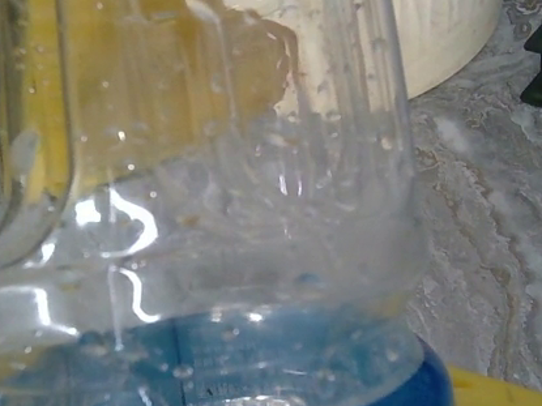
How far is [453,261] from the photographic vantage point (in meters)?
0.273

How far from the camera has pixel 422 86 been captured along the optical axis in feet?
1.088

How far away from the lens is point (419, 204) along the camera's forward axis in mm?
298

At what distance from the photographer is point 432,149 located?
31.8cm

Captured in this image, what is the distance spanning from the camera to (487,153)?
30.6cm

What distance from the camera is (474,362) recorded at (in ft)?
0.792

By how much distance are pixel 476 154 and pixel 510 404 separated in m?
0.254

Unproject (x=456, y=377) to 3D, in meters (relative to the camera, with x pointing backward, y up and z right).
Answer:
(-0.083, -0.027, 0.029)

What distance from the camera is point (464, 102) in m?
0.333

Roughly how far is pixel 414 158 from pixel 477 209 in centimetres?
4.9

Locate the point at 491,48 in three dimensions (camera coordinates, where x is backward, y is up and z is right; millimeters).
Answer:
(-352, 104, 148)

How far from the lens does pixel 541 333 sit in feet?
0.790

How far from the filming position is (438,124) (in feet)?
1.078

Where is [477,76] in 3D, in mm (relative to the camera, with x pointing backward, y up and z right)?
(-342, 83, 134)
